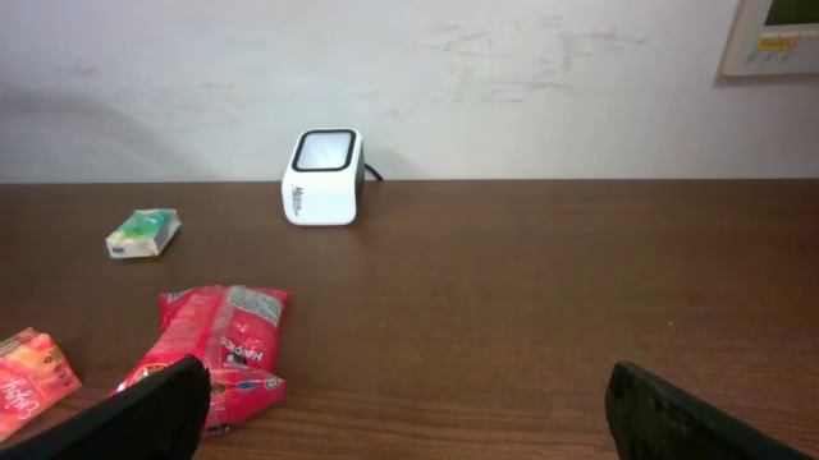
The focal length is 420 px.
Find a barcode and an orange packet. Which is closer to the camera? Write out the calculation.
Barcode: at (248, 300), depth: about 33.6 cm
Orange packet: at (39, 378), depth: about 28.3 cm
Depths: 28.3 < 33.6
Closer to the camera: orange packet
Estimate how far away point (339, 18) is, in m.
0.535
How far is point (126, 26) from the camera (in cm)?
56.5
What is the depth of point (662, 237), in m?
0.454
